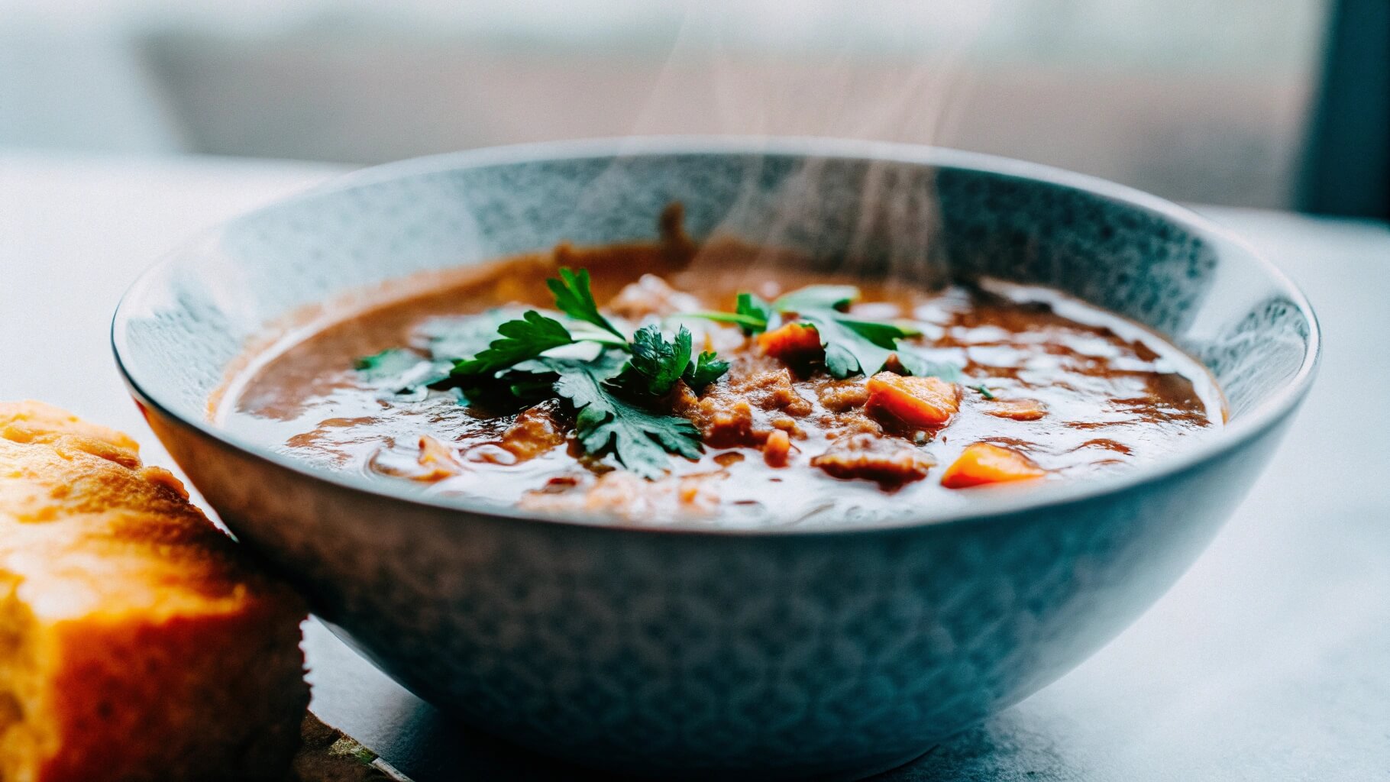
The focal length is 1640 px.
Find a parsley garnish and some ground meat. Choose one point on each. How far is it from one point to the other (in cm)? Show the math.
Parsley garnish: pixel (569, 376), depth ≈ 23.9 cm
Ground meat: pixel (874, 459), depth ≈ 21.9 cm
Gap in the image plane ≈ 4.4 cm
Depth gap = 23.9 - 21.9 = 2.0 cm
Straight-line distance = √(gap in the image plane² + depth gap²) = √(4.4² + 2.0²) = 4.8 cm
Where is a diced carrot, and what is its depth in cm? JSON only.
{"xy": [988, 467], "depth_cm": 22.0}
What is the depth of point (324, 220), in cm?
29.6
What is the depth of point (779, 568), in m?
0.170
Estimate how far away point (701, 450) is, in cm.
22.8
